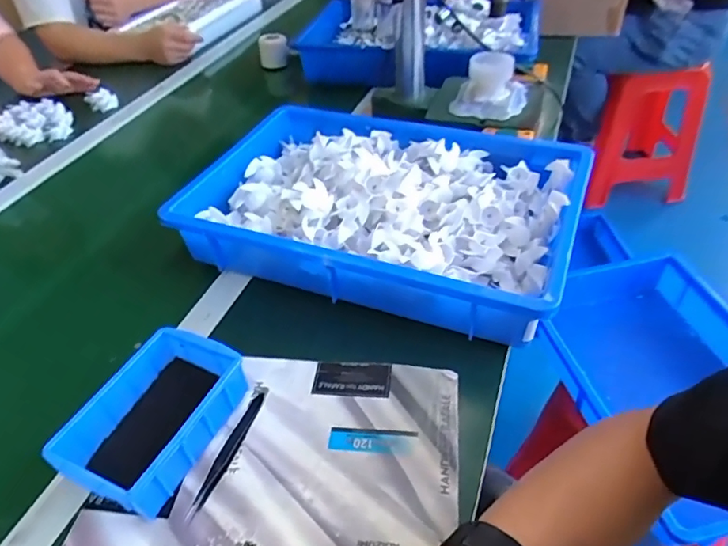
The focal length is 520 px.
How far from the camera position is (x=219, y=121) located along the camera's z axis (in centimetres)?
149.2

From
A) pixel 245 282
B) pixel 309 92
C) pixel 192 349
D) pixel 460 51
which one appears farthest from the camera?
pixel 309 92

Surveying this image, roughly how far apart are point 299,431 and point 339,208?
0.801 ft

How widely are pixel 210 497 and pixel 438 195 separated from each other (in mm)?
392

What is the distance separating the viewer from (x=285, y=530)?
39.3 cm

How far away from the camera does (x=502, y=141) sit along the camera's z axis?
0.660 m

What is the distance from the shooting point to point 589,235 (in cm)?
175.9

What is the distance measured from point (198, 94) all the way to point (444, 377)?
3.506ft

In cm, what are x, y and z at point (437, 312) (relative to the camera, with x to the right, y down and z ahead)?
(7.1, 3.9, 50.5)

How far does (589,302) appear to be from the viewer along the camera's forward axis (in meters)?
0.952

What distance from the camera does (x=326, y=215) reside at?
56.7 cm

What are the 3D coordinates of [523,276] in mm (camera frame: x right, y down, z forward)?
(161, 3, 529)

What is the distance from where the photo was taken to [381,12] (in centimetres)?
66.7

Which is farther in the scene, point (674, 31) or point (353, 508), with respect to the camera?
point (674, 31)

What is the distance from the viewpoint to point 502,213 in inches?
22.74

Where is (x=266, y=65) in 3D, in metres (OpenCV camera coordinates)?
(-0.203, -0.431, 1.079)

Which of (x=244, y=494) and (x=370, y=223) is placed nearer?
(x=244, y=494)

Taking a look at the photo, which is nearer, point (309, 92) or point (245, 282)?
point (245, 282)

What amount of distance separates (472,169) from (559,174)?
105 millimetres

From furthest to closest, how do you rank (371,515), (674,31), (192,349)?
(674,31), (192,349), (371,515)

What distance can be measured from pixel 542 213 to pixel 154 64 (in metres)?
0.939

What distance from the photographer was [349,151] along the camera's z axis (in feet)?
2.129

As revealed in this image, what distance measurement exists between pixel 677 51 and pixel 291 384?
1.636m
